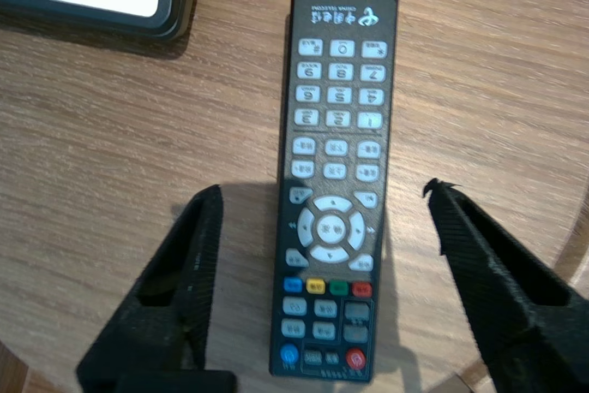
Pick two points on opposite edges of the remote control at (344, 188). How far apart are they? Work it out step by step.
Real span ≈ 4.6 cm
Opposite edges: (280, 184), (385, 191)
Apparent span = √((385 − 280)² + (191 − 184)²) = 105 px
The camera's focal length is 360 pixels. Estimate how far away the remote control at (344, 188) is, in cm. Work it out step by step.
Distance from the camera = focal length × real span ÷ apparent span = 360 × 4.6 ÷ 105 = 15.8 cm
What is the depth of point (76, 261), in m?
0.183
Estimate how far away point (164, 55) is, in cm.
18.2
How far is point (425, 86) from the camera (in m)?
0.176
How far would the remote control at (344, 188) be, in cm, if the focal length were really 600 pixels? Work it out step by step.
Distance from the camera = focal length × real span ÷ apparent span = 600 × 4.6 ÷ 105 = 26.3 cm
